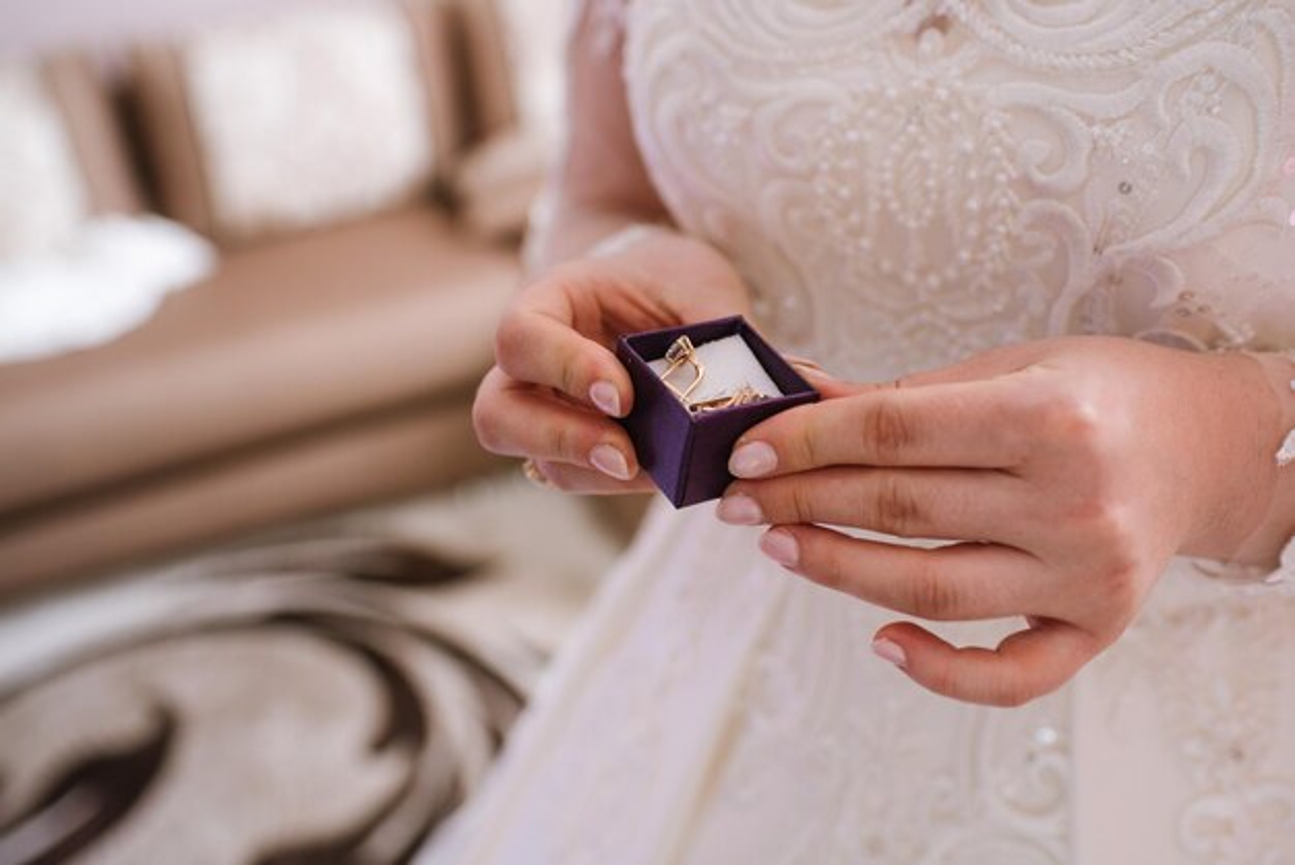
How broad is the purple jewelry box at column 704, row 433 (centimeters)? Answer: 4.6
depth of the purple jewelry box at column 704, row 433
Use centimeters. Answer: 35.4
